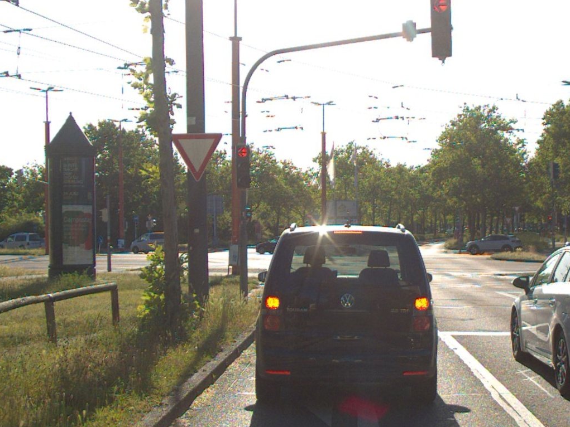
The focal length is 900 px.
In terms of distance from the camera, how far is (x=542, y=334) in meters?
10.0

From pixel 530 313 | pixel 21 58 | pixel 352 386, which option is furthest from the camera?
pixel 21 58

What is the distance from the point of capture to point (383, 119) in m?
30.5

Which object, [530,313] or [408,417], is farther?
[530,313]

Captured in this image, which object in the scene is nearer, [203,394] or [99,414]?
[99,414]

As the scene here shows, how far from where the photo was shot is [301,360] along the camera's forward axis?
26.2 ft

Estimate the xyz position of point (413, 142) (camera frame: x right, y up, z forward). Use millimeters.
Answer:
(5533, 2934, 38649)

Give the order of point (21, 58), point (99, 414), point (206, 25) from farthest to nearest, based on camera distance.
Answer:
1. point (21, 58)
2. point (206, 25)
3. point (99, 414)

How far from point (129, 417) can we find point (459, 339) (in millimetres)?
7624

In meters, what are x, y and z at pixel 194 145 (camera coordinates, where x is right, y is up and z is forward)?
(-1.44, 1.03, 14.60)

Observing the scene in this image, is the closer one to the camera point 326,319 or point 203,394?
point 326,319

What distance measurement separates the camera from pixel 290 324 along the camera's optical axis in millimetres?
8049

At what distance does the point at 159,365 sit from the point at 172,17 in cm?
538

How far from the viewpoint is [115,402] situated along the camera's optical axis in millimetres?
7675

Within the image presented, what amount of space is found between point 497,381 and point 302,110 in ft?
77.9

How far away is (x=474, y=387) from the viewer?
9.30 m

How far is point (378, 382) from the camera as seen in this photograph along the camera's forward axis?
812cm

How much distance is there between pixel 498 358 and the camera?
1154cm

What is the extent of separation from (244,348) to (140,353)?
88.5 inches

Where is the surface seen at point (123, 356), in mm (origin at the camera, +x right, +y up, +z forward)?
(-1659, -1410, 9419)

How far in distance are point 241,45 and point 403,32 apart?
24157mm

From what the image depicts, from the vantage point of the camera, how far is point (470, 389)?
9022 millimetres

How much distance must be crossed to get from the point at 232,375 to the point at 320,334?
8.43 feet
